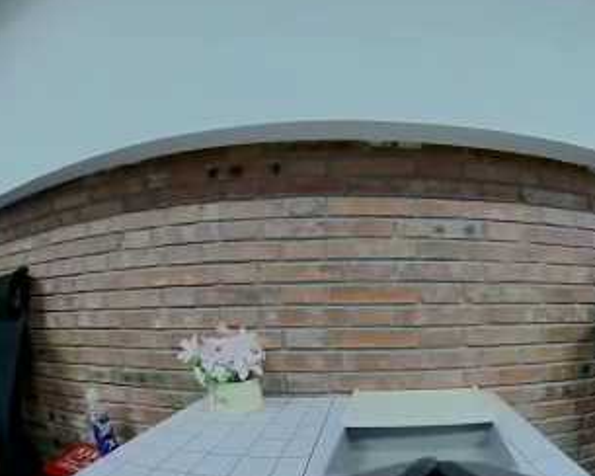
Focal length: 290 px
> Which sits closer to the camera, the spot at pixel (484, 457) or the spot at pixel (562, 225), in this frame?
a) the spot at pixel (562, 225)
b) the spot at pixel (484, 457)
b
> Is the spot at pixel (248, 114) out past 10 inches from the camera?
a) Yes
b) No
a
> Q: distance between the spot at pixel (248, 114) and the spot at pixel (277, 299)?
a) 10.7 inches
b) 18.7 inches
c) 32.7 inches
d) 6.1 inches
b
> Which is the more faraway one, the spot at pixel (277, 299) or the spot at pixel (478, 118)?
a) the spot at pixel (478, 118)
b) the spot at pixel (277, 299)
b
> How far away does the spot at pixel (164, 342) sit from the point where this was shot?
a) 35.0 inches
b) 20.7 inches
a
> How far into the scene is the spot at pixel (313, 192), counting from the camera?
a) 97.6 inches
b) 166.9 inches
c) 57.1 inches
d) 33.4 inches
d
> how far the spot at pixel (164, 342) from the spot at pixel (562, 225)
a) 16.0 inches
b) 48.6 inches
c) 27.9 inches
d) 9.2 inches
b
